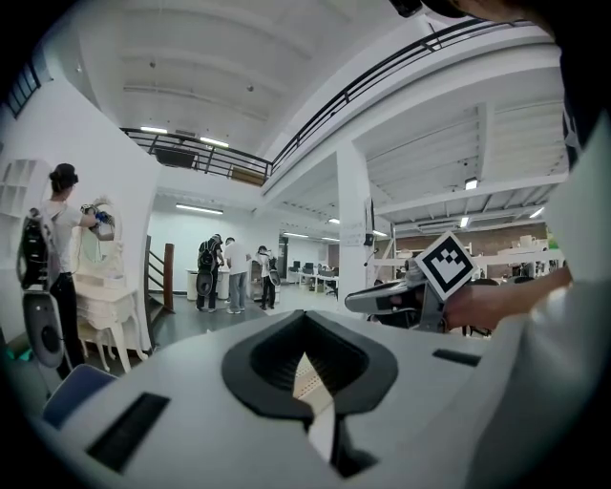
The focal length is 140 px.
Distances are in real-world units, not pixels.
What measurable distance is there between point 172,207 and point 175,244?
1.015 m

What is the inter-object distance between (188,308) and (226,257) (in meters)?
1.465

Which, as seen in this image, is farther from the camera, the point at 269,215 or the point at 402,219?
the point at 269,215

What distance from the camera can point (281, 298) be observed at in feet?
15.744

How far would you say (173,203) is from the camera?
3023 mm

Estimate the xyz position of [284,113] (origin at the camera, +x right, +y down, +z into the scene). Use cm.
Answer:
(-60.3, -387.6, 342.8)

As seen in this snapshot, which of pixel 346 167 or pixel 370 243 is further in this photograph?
pixel 346 167

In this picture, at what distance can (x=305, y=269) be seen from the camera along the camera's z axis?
5.757m

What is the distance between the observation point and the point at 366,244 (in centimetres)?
115.7

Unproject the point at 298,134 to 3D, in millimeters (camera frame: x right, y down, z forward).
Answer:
(-143, -2285, 2613)

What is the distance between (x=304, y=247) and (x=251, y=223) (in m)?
2.447

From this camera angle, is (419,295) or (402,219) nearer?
(419,295)

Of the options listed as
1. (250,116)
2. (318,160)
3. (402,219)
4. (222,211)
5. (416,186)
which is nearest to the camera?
(402,219)

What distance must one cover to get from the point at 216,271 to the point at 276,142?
459.8 centimetres

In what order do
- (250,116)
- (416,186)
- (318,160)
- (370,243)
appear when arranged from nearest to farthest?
(370,243)
(318,160)
(416,186)
(250,116)

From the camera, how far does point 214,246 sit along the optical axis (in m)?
2.540

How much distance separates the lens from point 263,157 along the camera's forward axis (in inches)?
195.91

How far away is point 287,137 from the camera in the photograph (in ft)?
13.897

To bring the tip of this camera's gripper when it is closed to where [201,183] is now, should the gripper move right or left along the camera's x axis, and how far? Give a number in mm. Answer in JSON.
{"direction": "left", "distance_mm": 2173}

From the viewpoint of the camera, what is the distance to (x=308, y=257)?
591.0cm

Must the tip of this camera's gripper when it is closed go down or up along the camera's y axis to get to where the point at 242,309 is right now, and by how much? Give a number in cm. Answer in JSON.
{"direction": "down", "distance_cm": 145.9}

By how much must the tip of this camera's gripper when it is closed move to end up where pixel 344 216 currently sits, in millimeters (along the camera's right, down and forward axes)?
(358, -299, 1202)

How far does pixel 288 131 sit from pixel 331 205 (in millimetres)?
2910

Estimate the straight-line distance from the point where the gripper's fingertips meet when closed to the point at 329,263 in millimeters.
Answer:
5934

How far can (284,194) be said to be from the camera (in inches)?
105.76

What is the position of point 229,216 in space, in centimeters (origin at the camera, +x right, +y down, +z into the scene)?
(-226.4, -78.5, 399.5)

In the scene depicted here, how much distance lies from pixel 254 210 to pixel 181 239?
7.428ft
